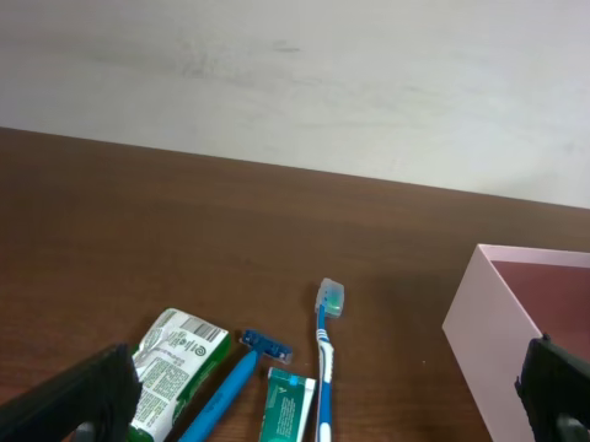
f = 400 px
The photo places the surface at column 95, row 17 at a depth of 21.4 inches.
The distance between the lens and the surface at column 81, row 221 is 17.2 inches.
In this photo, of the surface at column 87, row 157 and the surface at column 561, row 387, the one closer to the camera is the surface at column 561, row 387.
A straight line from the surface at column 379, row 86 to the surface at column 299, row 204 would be 8.1 inches long.
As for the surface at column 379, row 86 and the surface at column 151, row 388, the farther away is the surface at column 379, row 86.
